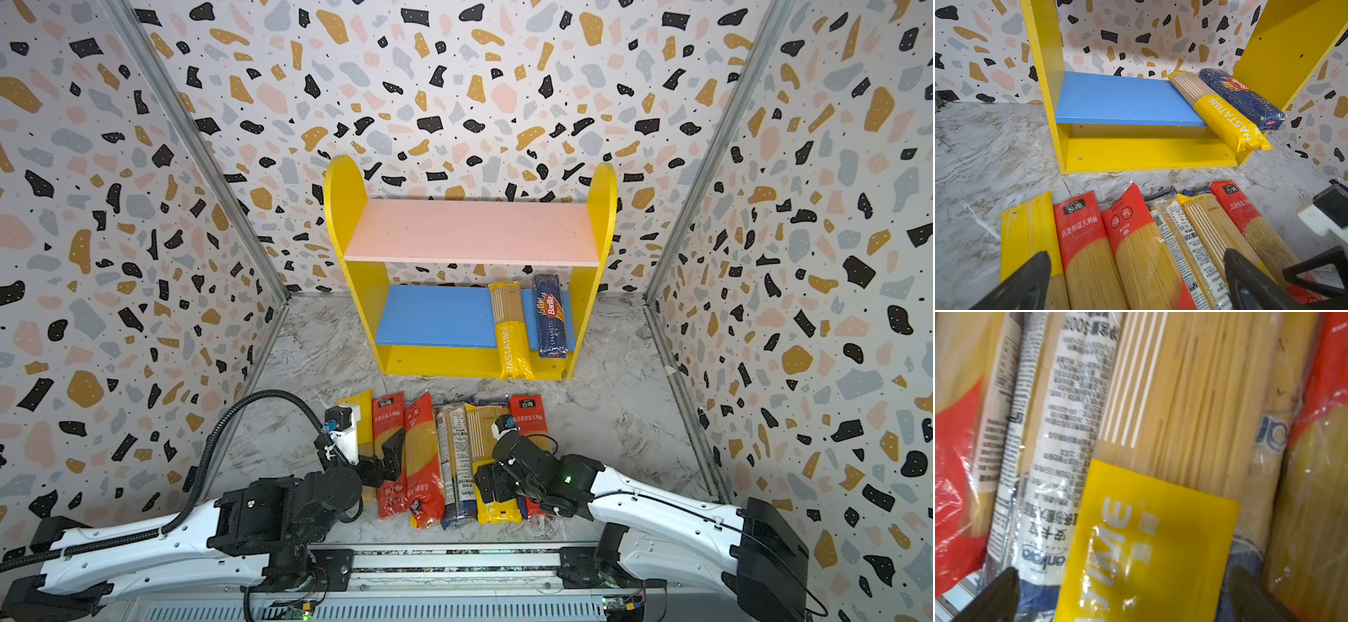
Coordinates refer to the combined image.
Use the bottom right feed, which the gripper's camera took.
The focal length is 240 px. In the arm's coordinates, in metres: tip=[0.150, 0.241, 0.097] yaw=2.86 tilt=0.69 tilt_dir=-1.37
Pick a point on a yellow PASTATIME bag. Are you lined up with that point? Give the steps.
Yellow PASTATIME bag: pixel (1156, 526)
Going straight down, the gripper lands at: (1136, 562)
Gap right in the image ≈ 0.010 m
Gap up in the image ≈ 0.015 m
Image right, in the arm's axes = (cos(yaw), sin(yaw)) = (cos(2.86), sin(2.86)) = (-0.961, 0.278)
Image up, in the arm's axes = (-sin(yaw), cos(yaw)) = (-0.278, -0.961)
Move = gap right · image right + gap up · image up = 0.010 · (-0.961, 0.278) + 0.015 · (-0.278, -0.961) = (-0.014, -0.012) m
New position = tip + move = (0.150, 0.241) + (-0.014, -0.012) = (0.136, 0.229) m
Distance to move = √((-0.014)² + (-0.012)²) = 0.018 m
Lined up (within 0.02 m)? 0.018 < 0.02, so yes
